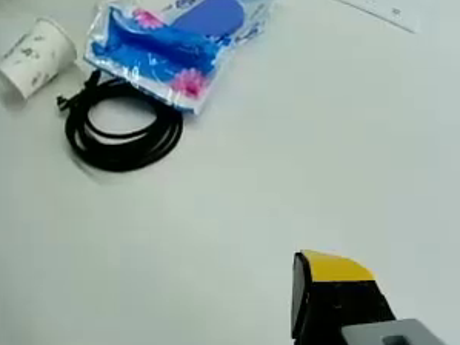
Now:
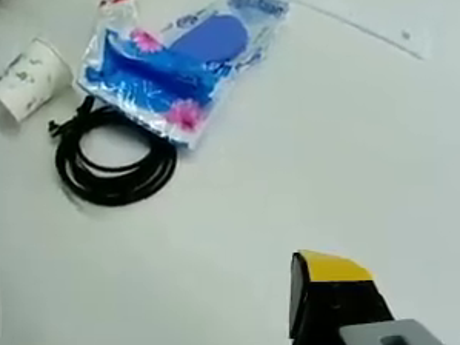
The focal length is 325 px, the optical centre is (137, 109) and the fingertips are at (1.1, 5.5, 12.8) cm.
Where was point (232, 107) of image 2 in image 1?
[233, 76]
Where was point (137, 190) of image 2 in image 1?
[146, 154]
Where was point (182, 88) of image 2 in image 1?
[185, 58]
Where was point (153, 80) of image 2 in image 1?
[157, 52]
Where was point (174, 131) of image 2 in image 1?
[179, 98]
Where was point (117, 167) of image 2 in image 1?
[125, 133]
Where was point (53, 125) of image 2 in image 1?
[61, 99]
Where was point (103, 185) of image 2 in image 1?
[112, 151]
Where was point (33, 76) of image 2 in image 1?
[37, 51]
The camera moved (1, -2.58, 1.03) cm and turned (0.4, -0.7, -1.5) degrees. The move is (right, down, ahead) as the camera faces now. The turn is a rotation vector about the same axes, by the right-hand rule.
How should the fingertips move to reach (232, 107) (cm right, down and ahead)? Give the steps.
Match in image 1: (233, 76)
Lens distortion: small
Without the rotation = (233, 76) rotated by (-0.4, 0.7, 1.5) degrees = (238, 81)
Shift in y = 81 - 107 = -26 px
Pixels from centre = 81 - 109 = -28 px
Depth = (focal length × move down - pixels from centre × move ahead) / shift = (325 × (-2.58) - (-28) × 1.03) / (-26) = (-838.5 - (-28.84)) / (-26) = -809.66 / (-26) = 31.1 cm
Right of the camera ≈ 9.4 cm
Down from the camera ≈ -0.2 cm
From the fingertips = (right, down, depth) - fingertips = (9.4, -0.2, 31.1) - (1.1, 5.5, 12.8) = (8.3, -5.7, 18.3) cm
Between the fingers? no
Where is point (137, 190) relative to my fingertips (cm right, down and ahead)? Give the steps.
Match in image 1: (146, 154)
Lens distortion: small
Without the rotation = (146, 154) rotated by (-0.4, 0.7, 1.5) degrees = (149, 157)
Shift in y = 157 - 190 = -33 px
Pixels from centre = 157 - 109 = 48 px
Depth = (focal length × move down - pixels from centre × move ahead) / shift = (325 × (-2.58) - 48 × 1.03) / (-33) = (-838.5 - 49.44) / (-33) = -887.94 / (-33) = 26.9 cm
Right of the camera = (x - centre x) × depth / focal length = (137 - 137) × 26.9 / 325 = 0.0 cm
Down from the camera = (y - centre y) × depth / focal length = (190 - 109) × 26.9 / 325 = 6.7 cm
From the fingertips = (right, down, depth) - fingertips = (0.0, 6.7, 26.9) - (1.1, 5.5, 12.8) = (-1.1, 1.2, 14.1) cm
Between the fingers? no
